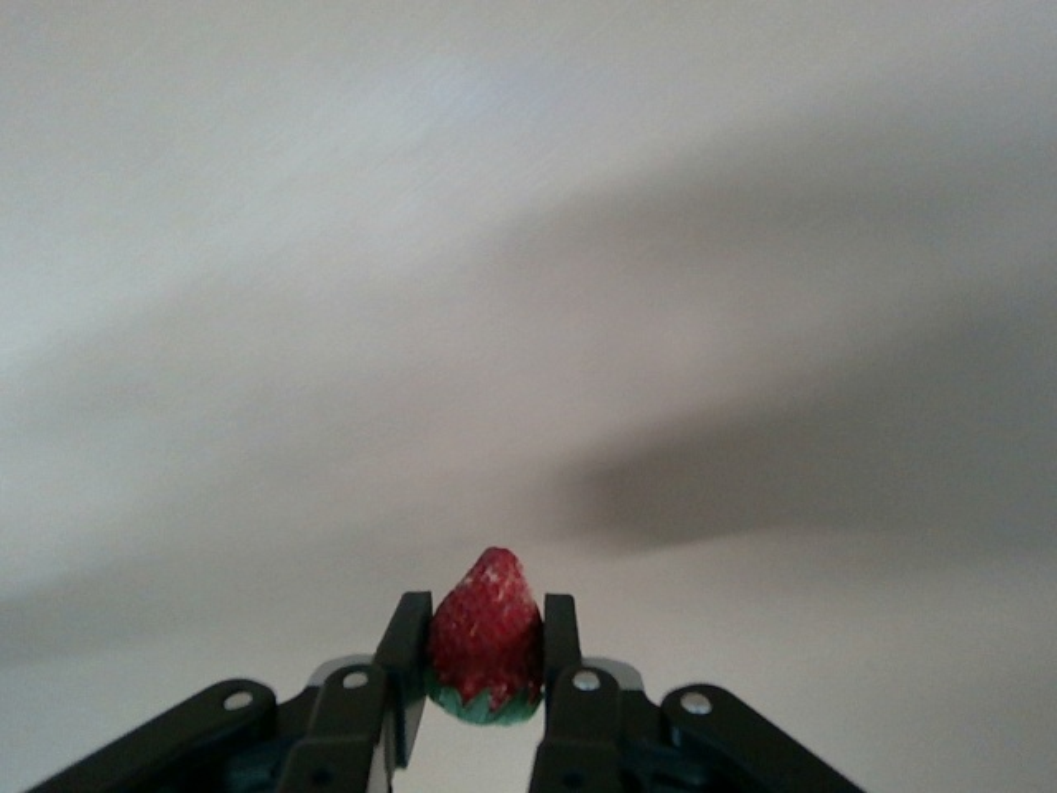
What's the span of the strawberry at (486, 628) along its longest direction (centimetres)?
3.7 cm.
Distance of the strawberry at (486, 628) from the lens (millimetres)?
138 mm.
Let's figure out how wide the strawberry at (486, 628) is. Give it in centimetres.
2.4 cm.
